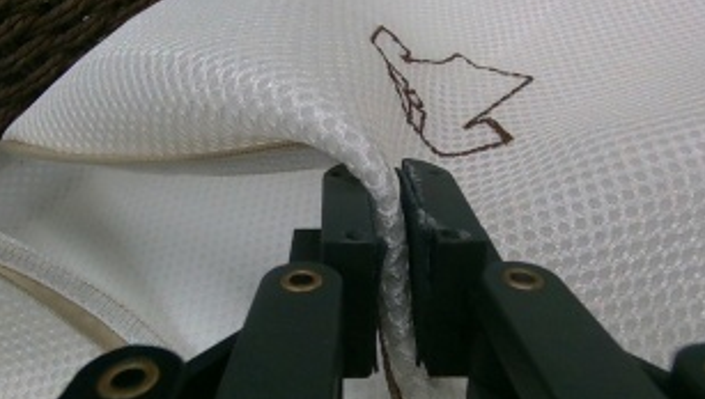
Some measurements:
[request] I'd like the distance from the camera to the point at (10, 333).
[A] 14.5 centimetres
[B] 25.2 centimetres
[C] 8.3 centimetres
[reply] A
[request] How long would a straight line from the point at (10, 333) to the point at (485, 345) be?
[A] 7.3 centimetres
[B] 2.0 centimetres
[C] 3.8 centimetres
[D] 14.0 centimetres
[reply] D
[request] I'd like the distance from the camera to the point at (368, 251).
[A] 13.8 centimetres
[B] 7.7 centimetres
[C] 24.6 centimetres
[D] 4.3 centimetres
[reply] B
[request] How far would I have to move to get from the point at (657, 12) to the point at (618, 147) in a straight line?
[A] 9.4 centimetres
[B] 2.1 centimetres
[C] 4.4 centimetres
[reply] A
[request] Quick one: depth of the point at (122, 200)?
[A] 9.6 centimetres
[B] 17.2 centimetres
[C] 30.9 centimetres
[reply] B
[request] Taking depth into account, what's the distance between the point at (467, 143) and the point at (122, 200)?
[A] 7.6 centimetres
[B] 4.8 centimetres
[C] 12.0 centimetres
[D] 3.1 centimetres
[reply] C
[request] Along the viewing direction, how far away is the point at (467, 143)?
[A] 17.2 centimetres
[B] 10.6 centimetres
[reply] A
[request] Is the distance from the camera to the point at (618, 147) smaller than the distance from the camera to the point at (485, 345)?
[A] No
[B] Yes
[reply] A
